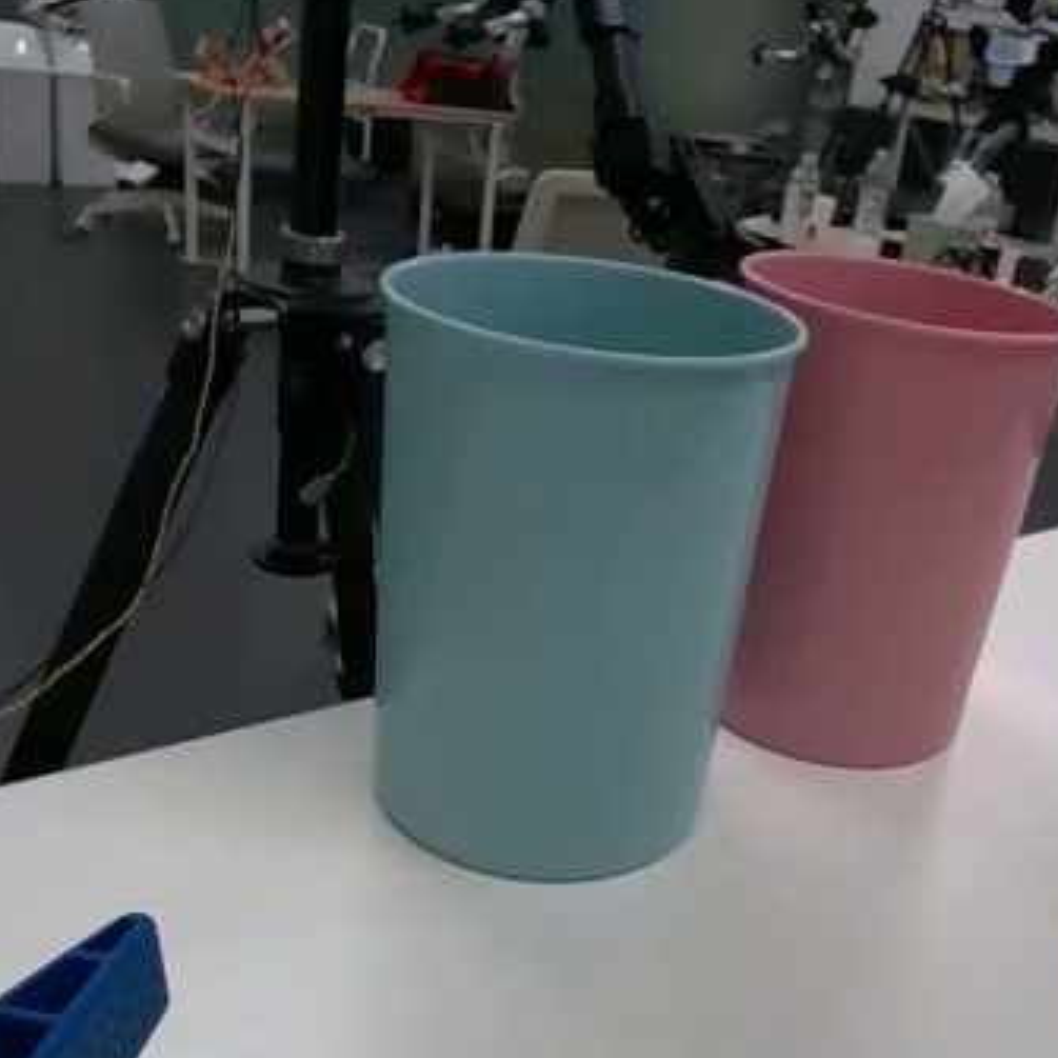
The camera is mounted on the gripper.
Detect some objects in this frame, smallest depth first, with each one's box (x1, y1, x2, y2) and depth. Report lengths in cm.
light blue trash bin: [376, 253, 805, 881]; 42.0 cm
office chair: [512, 171, 660, 268]; 195.5 cm
plastic bottle: [780, 152, 821, 249]; 260.1 cm
plastic bottle: [853, 148, 894, 256]; 295.9 cm

